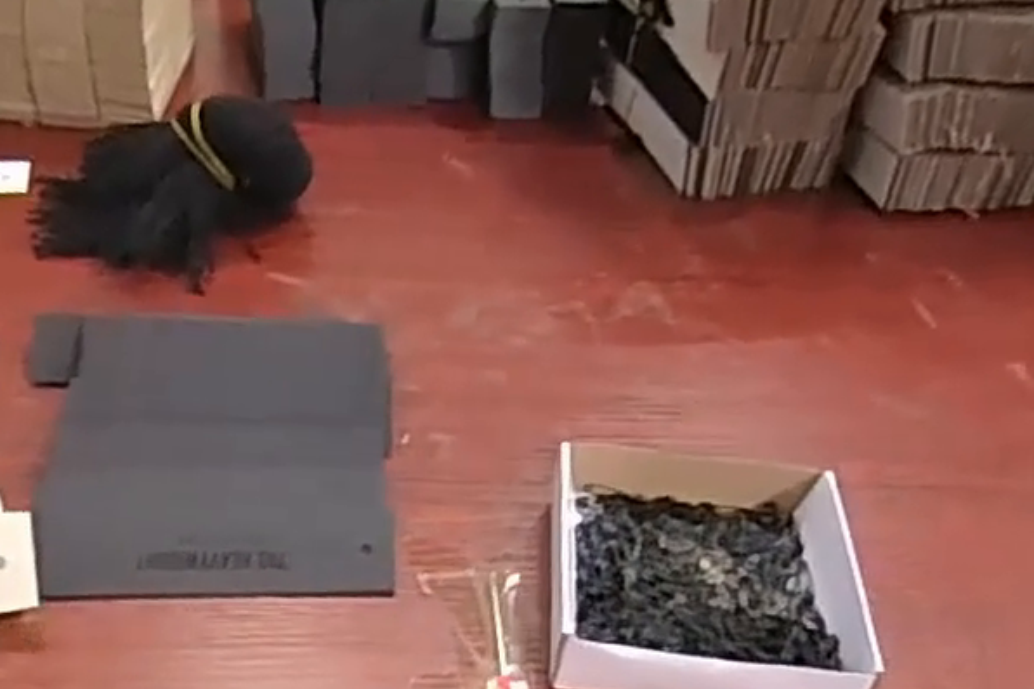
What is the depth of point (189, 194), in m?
0.533
